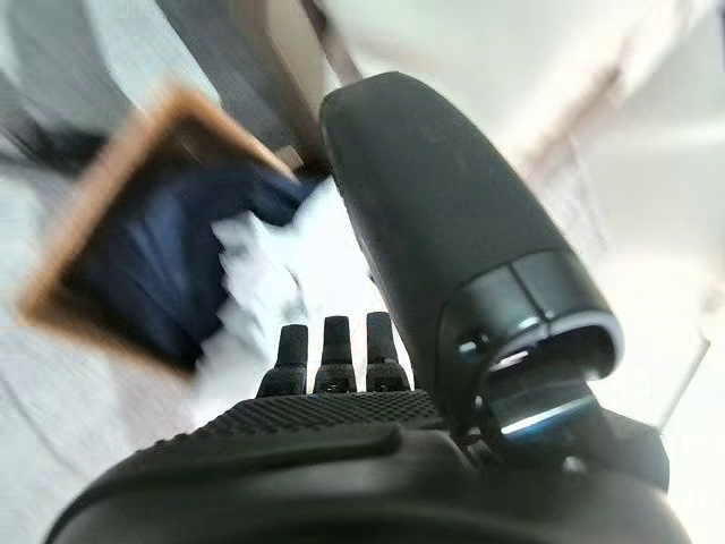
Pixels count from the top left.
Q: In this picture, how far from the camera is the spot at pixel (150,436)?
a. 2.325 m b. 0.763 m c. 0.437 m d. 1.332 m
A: b
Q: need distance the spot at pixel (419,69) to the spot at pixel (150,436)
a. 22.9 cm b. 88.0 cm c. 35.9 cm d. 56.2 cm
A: b
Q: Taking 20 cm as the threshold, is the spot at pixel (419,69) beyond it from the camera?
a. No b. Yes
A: b
